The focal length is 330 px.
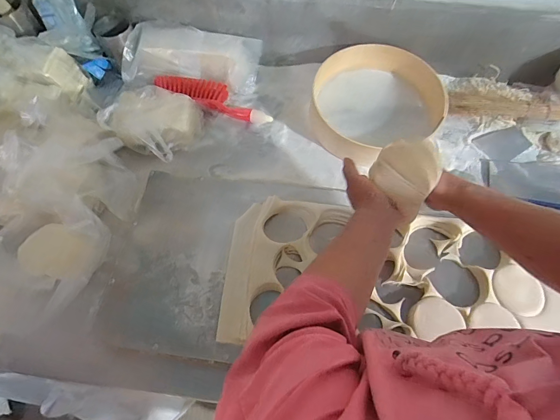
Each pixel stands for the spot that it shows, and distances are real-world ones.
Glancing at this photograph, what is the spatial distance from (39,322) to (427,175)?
0.65 meters

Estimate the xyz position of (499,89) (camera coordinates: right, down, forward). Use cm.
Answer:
(55.6, -30.5, 83.4)

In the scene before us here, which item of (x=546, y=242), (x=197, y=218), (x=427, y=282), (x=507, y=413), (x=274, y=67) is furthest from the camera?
(x=274, y=67)

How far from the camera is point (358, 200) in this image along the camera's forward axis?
0.45m

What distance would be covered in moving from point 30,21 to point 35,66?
0.20 meters

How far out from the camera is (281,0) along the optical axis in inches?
30.13

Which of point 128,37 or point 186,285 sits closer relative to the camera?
point 186,285

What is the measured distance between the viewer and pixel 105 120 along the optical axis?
0.65 meters

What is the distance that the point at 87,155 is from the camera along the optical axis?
0.68 m

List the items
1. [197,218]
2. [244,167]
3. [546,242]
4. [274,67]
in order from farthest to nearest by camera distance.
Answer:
1. [274,67]
2. [244,167]
3. [197,218]
4. [546,242]

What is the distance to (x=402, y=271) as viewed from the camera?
595 mm

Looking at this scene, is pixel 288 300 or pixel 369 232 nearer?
pixel 288 300

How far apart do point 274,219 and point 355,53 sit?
49.0 cm

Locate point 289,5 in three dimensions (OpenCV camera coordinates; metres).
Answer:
(0.023, -0.480, 0.773)

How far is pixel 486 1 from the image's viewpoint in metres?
0.72

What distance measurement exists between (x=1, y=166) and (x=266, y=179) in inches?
20.73

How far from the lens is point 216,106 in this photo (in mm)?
818

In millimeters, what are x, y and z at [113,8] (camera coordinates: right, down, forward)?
(-412, -501, 816)

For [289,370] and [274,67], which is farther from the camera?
[274,67]

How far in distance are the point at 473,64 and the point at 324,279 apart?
821 mm

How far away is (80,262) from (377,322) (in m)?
0.54

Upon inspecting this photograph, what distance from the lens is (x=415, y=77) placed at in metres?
0.85

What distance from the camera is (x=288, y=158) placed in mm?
774
